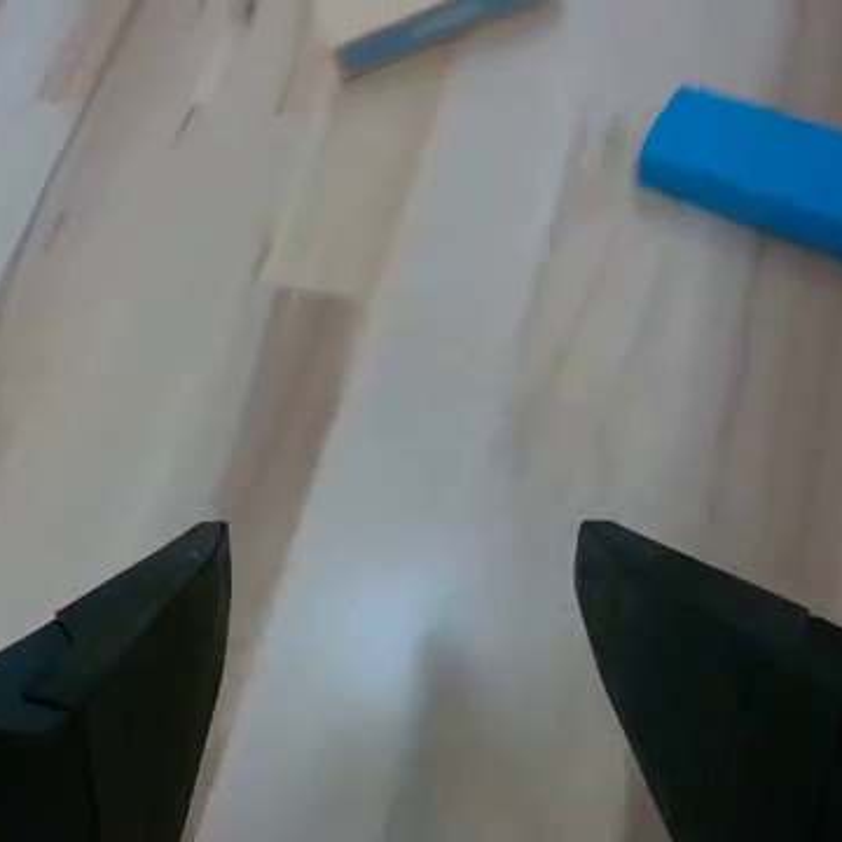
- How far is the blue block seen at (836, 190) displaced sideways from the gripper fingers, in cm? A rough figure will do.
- 11 cm to the right, more or less.
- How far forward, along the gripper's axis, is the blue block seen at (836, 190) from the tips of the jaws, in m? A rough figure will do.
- Looks like 0.10 m.
